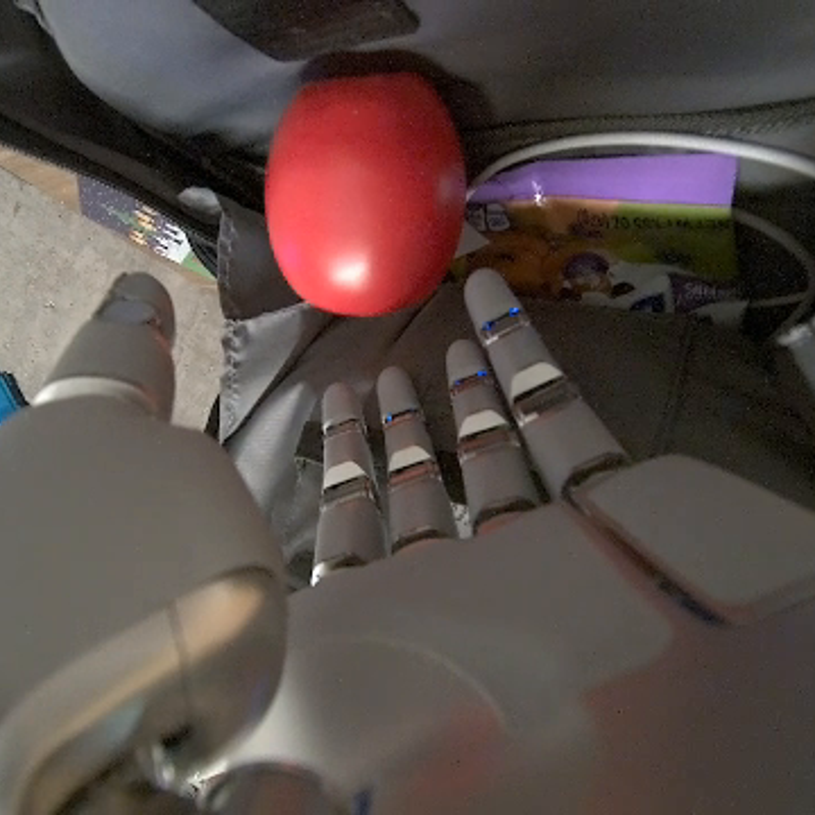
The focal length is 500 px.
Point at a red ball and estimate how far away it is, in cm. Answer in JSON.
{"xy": [367, 166], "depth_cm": 16.0}
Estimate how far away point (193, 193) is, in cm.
27.9
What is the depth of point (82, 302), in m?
0.791
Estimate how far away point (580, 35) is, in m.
0.129
